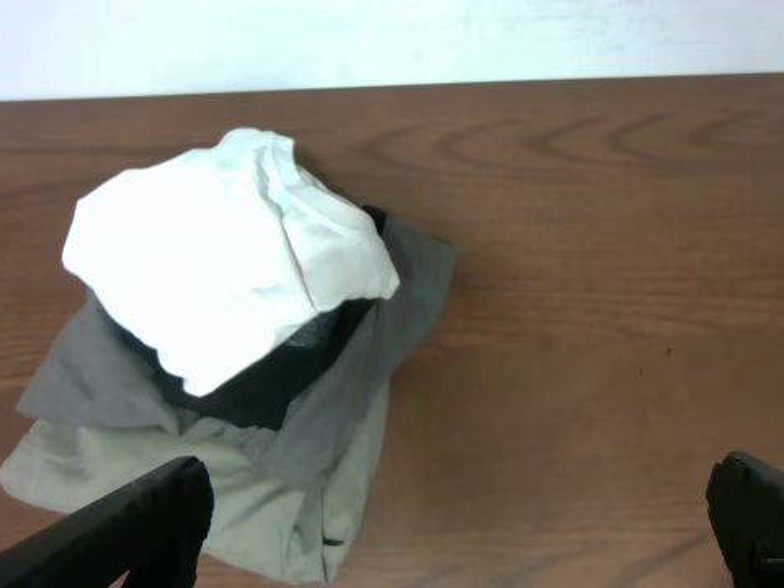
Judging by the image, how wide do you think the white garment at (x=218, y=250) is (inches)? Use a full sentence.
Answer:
The span of the white garment at (x=218, y=250) from edge to edge is 7.0 inches.
